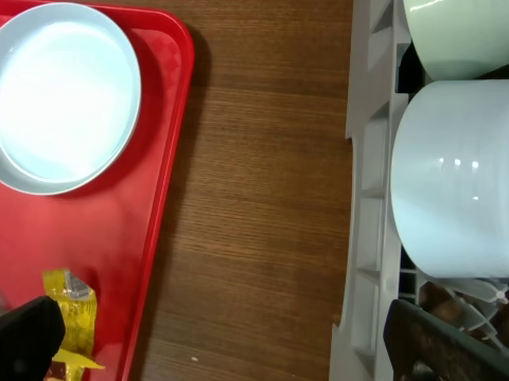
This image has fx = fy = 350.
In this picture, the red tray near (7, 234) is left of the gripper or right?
Left
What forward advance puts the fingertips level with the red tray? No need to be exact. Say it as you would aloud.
Two hundred eighteen millimetres
